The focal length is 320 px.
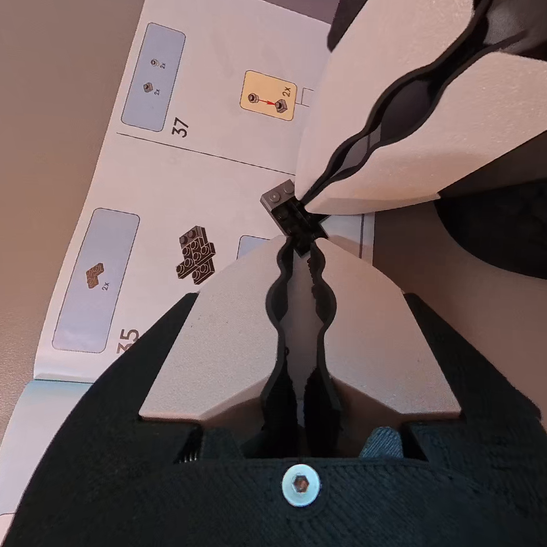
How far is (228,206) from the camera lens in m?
0.145

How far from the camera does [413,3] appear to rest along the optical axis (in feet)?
0.265

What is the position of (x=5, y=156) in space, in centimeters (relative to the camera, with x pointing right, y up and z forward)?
(-10.4, 4.6, 13.4)

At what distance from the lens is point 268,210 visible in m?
0.147

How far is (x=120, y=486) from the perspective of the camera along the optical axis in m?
0.056

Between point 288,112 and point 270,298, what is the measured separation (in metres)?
0.111

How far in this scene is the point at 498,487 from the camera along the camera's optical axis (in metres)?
0.050

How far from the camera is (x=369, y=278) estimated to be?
0.099 meters

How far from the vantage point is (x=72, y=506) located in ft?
0.180

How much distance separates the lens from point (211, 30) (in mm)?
160

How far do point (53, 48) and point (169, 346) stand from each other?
149 millimetres

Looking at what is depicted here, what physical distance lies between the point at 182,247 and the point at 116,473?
0.306ft

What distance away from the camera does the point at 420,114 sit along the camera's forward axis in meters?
0.173

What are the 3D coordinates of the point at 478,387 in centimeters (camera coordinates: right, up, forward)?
(4.4, -2.4, 6.5)

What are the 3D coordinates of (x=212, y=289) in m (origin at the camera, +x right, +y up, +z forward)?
(-0.018, -0.005, 0.099)
